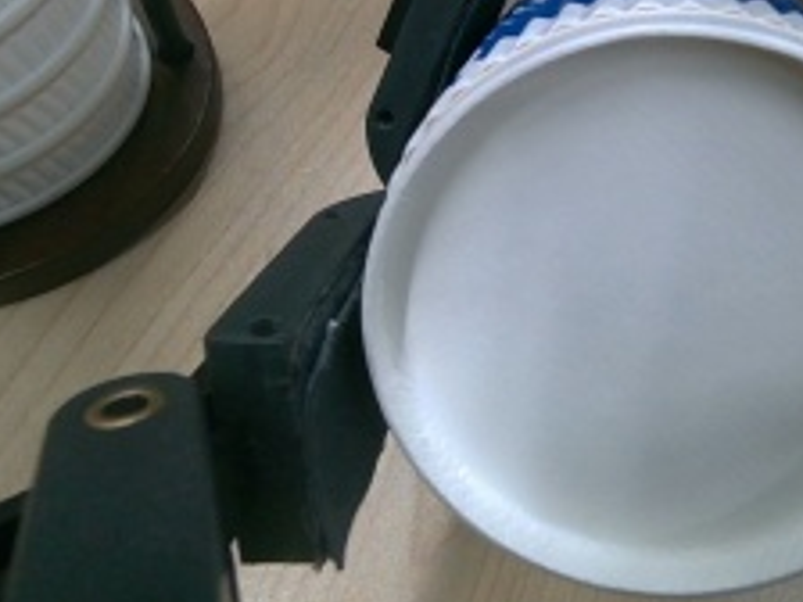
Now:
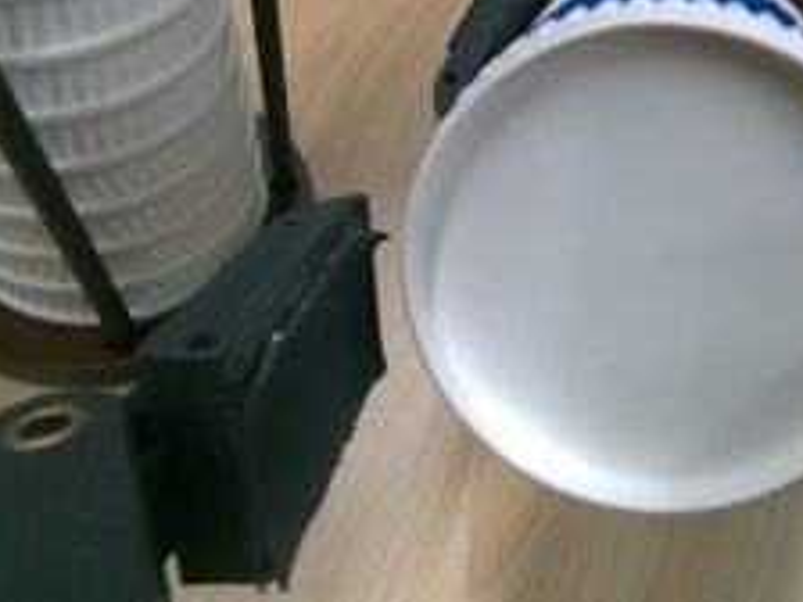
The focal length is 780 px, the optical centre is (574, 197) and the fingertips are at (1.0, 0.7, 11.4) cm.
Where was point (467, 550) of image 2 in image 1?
[411, 517]
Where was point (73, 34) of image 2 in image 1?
out of view
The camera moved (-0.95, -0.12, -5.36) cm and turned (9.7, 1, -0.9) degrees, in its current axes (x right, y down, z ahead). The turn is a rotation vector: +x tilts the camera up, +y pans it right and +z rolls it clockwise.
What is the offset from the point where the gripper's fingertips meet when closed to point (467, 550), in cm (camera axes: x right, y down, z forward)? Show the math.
In image 1: (411, 517)
Lens distortion: small
With the camera's turn undone = (411, 517) rotated by (-9.7, -1, 0.9) degrees = (375, 683)
Shift in y = 683 − 550 = 133 px
Pixels from centre = 683 − 197 = 486 px
Depth = (focal length × move down − pixels from centre × move ahead) ÷ shift = (780 × (-0.12) − 486 × (-5.36)) ÷ 133 = (-93.6 − (-2604.96)) ÷ 133 = 2511.36 ÷ 133 = 18.9 cm
Right of the camera = (x − centre x) × depth ÷ focal length = (467 − 574) × 18.9 ÷ 780 = -2.6 cm
Down from the camera = (y − centre y) × depth ÷ focal length = (550 − 197) × 18.9 ÷ 780 = 8.6 cm
Offset = (right, down, depth) − fingertips = (-2.6, 8.6, 18.9) − (1.0, 0.7, 11.4) = (-3.6, 7.9, 7.5) cm
Between the fingers? no
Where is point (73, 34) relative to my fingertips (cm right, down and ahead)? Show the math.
In image 1: out of view, so can't triangulate
Depth by eye ≈ 14.5 cm
Right of the camera = (x − centre x) × depth ÷ focal length = (73 − 574) × 14.5 ÷ 780 = -9.3 cm
Down from the camera = (y − centre y) × depth ÷ focal length = (34 − 197) × 14.5 ÷ 780 = -3.0 cm
Offset = (right, down, depth) − fingertips = (-9.3, -3.0, 14.5) − (1.0, 0.7, 11.4) = (-10.3, -3.7, 3.1) cm
Between the fingers? no
